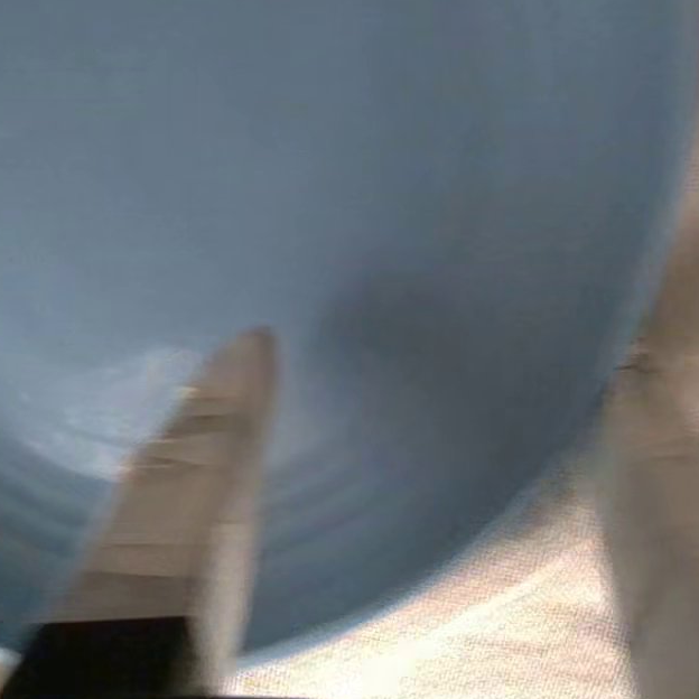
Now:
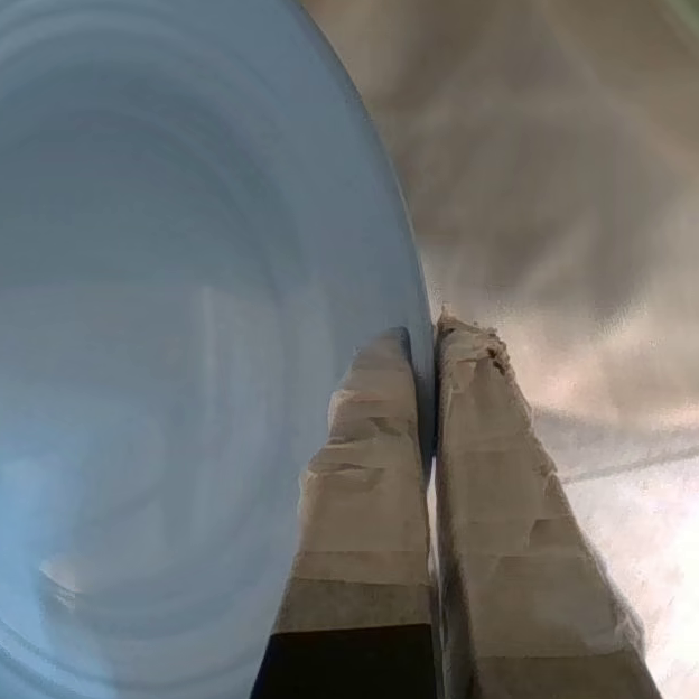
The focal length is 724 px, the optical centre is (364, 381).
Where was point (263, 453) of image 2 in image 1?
out of view
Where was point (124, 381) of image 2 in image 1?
out of view
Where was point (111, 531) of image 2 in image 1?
out of view
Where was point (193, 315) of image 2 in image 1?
out of view
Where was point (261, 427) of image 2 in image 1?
out of view
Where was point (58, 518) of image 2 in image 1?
out of view
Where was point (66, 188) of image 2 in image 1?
out of view
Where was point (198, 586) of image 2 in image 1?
out of view
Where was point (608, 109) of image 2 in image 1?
out of view
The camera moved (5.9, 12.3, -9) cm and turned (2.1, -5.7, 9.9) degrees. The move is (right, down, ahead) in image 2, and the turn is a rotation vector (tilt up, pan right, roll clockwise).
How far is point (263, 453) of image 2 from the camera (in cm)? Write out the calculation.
In image 1: out of view, so can't triangulate
Depth by eye: about 17.0 cm
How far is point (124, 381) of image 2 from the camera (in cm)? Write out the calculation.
In image 1: out of view, so can't triangulate
Depth by eye: about 18.5 cm
